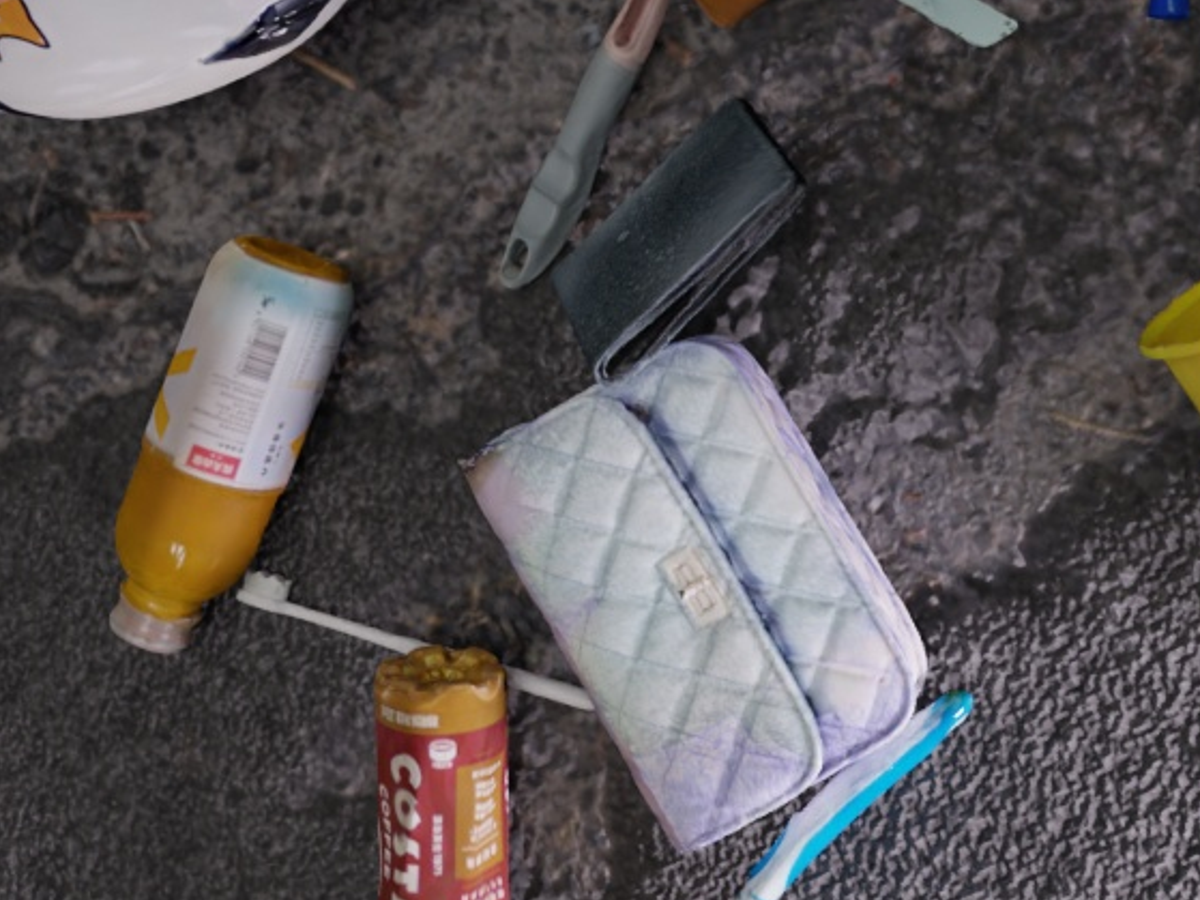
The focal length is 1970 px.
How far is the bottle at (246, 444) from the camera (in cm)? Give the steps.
Edge pixels: (296, 246), (143, 649)
Physical size ≈ 19.5 cm
Size in the image = √((296 - 143)² + (649 - 246)²) = 431 px
Distance = focal length × physical size / size in the image = 1970 × 19.5 / 431 = 89.1 cm
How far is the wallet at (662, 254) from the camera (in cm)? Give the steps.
Edge pixels: (576, 342), (779, 143)
Physical size ≈ 12.0 cm
Size in the image = √((779 - 576)² + (342 - 143)²) = 284 px
Distance = focal length × physical size / size in the image = 1970 × 12.0 / 284 = 83.2 cm
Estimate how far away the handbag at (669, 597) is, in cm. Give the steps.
Edge pixels: (590, 387), (819, 783)
Physical size ≈ 19.4 cm
Size in the image = √((819 - 590)² + (783 - 387)²) = 457 px
Distance = focal length × physical size / size in the image = 1970 × 19.4 / 457 = 83.6 cm
